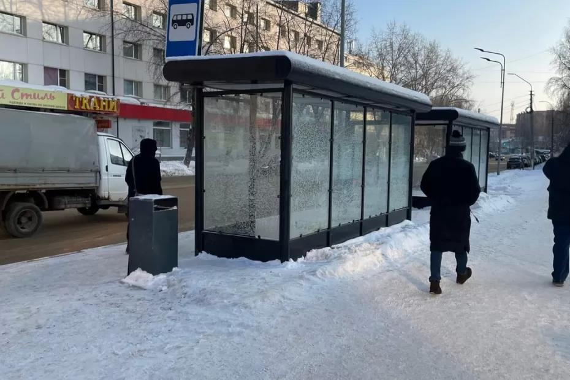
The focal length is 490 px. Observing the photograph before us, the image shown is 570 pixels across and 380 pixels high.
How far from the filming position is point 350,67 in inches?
1053

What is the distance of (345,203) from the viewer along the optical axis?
321 inches

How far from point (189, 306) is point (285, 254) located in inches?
73.3

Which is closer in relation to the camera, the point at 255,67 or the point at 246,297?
the point at 246,297

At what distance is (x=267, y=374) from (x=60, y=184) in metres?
8.05

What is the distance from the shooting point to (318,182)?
7.27 m

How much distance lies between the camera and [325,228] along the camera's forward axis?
7.43m

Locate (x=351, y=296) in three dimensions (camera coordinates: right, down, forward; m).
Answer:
(0.72, 1.16, 5.35)

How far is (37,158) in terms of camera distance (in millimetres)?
9758

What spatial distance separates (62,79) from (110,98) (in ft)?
69.1

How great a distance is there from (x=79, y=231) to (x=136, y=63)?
85.0 ft

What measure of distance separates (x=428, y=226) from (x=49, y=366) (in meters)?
7.37

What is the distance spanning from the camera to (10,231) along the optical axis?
9.53 metres

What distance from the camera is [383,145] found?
952 centimetres

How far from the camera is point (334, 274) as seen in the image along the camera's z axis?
5.95 meters

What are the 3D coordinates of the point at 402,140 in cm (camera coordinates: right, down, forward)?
(249, -104, 1037)

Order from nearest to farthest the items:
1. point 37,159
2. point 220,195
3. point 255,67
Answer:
1. point 255,67
2. point 220,195
3. point 37,159

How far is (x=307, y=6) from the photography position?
877 inches

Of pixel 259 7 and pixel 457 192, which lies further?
pixel 259 7

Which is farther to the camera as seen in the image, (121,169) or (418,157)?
(418,157)

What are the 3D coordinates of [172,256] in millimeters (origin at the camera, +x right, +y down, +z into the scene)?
(-1346, 796, 5879)

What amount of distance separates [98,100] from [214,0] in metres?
17.3

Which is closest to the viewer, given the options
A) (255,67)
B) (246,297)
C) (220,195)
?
(246,297)
